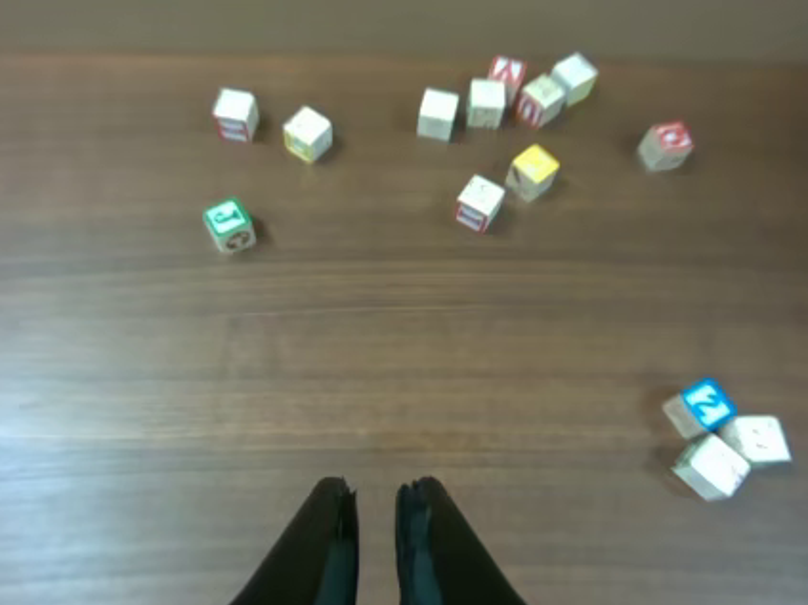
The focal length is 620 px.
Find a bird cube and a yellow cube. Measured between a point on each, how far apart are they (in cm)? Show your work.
Bird cube: at (306, 128), depth ≈ 52.9 cm
Yellow cube: at (535, 166), depth ≈ 51.9 cm
Offset across the image ≈ 19.6 cm
Depth offset = 52.9 - 51.9 = 1.0 cm
Total distance = sqrt(offset across the image^2 + depth offset^2) = sqrt(19.6^2 + 1.0^2) = 19.6 cm
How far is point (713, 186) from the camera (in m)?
0.56
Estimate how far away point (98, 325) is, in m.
0.47
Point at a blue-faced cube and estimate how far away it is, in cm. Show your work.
Location: (698, 411)
Edges: (672, 423), (724, 397)
Apparent size = sqrt((724 - 672)^2 + (423 - 397)^2) = 58 px
Physical size ≈ 3.9 cm
Distance from the camera = focal length * physical size / apparent size = 620 * 3.9 / 58 = 41.7 cm
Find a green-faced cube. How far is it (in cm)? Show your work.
Location: (230, 226)
Edges: (219, 205), (241, 248)
Apparent size = sqrt((241 - 219)^2 + (248 - 205)^2) = 48 px
Physical size ≈ 3.7 cm
Distance from the camera = focal length * physical size / apparent size = 620 * 3.7 / 48 = 47.8 cm
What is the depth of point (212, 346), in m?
0.47
